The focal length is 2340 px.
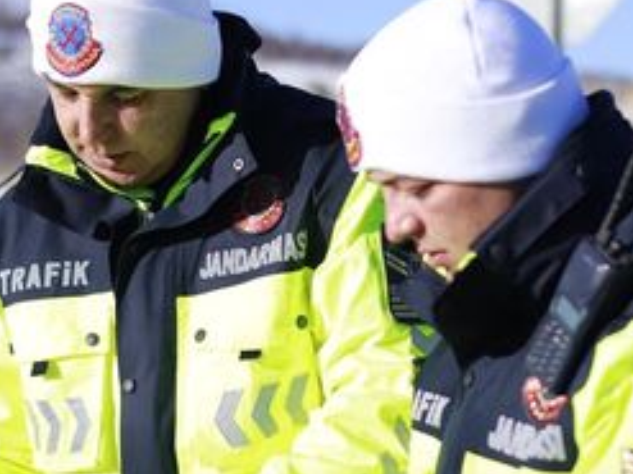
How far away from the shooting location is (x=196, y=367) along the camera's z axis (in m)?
4.23

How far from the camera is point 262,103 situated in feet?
14.6

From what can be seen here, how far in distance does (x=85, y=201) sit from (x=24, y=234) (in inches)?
5.9

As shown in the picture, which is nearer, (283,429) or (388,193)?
(388,193)

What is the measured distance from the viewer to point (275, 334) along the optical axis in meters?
4.18

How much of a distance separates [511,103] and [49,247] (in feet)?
4.56

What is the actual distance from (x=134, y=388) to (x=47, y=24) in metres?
0.69

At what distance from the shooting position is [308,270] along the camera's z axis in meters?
4.22

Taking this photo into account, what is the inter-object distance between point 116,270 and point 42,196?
0.24 meters

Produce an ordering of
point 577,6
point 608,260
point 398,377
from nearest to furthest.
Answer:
point 608,260, point 398,377, point 577,6

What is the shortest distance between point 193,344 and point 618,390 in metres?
1.35

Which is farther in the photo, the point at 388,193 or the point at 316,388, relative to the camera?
the point at 316,388

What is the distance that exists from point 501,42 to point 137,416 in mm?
1259

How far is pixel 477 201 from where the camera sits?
3310mm

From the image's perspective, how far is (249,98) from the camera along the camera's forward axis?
444cm

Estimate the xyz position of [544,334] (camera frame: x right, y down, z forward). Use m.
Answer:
(0.31, 0.13, 3.17)

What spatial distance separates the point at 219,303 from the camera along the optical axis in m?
4.24

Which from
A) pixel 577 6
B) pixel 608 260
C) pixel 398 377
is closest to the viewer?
pixel 608 260

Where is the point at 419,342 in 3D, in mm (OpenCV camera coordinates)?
(178, 182, 4061)

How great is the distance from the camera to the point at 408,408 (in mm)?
3977

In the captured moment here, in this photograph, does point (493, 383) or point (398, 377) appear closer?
point (493, 383)

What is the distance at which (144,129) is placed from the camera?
430cm

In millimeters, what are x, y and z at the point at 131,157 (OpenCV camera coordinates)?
(-340, -147, 4316)
